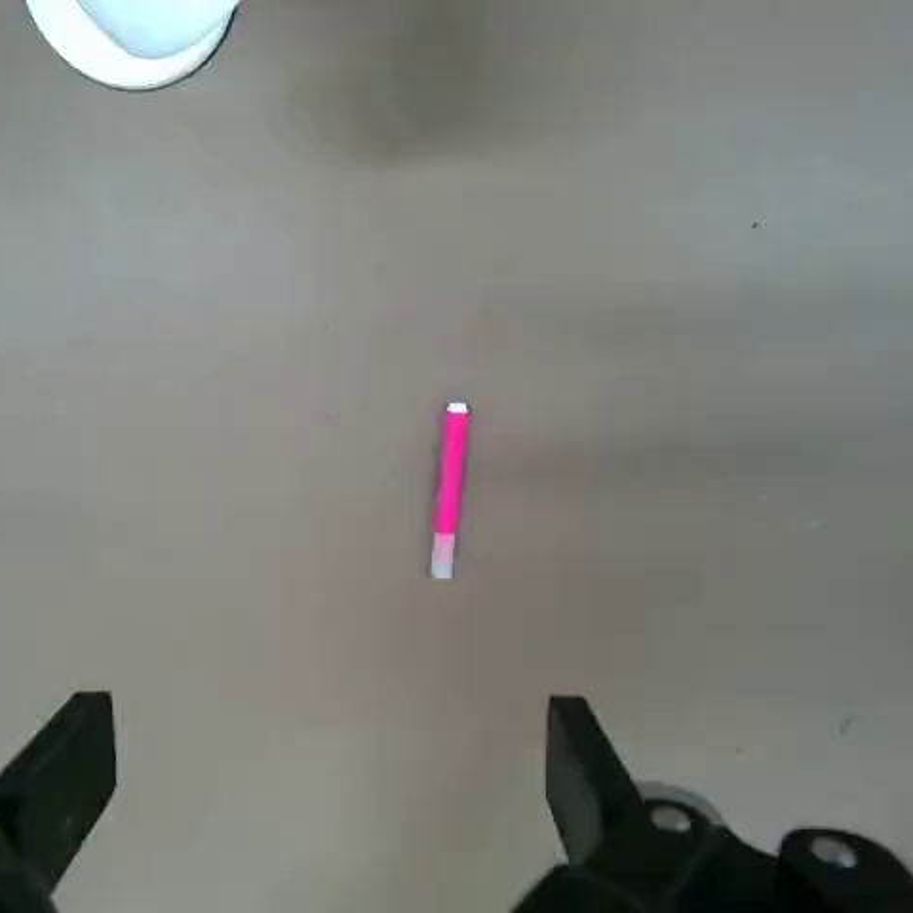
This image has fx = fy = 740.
In this picture, the pink pen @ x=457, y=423 is left of the gripper or right?
right
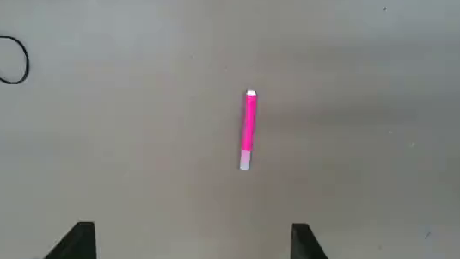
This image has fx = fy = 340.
In this picture, the pink pen is left of the gripper or right?
right
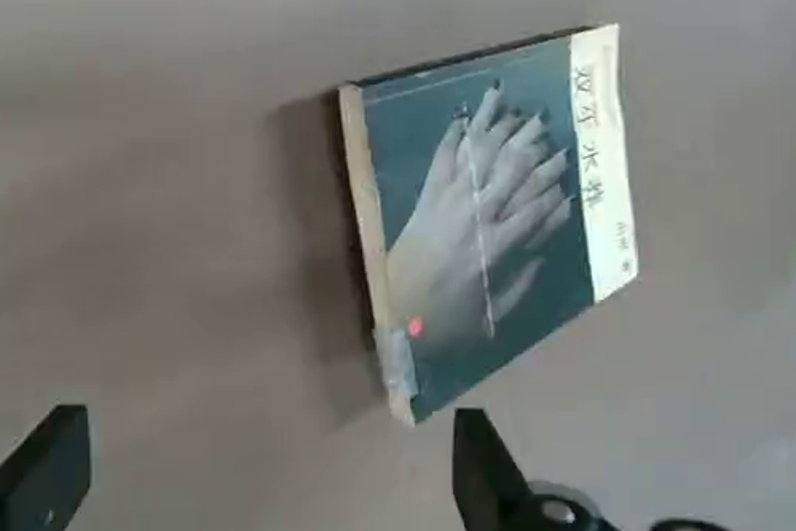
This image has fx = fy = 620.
In this picture, the book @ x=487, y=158 is left of the gripper or right?
right
